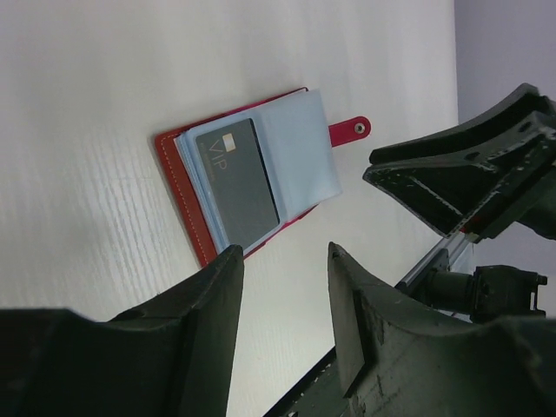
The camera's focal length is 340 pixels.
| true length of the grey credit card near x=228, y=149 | 3.4 inches |
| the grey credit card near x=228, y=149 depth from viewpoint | 9.1 inches |
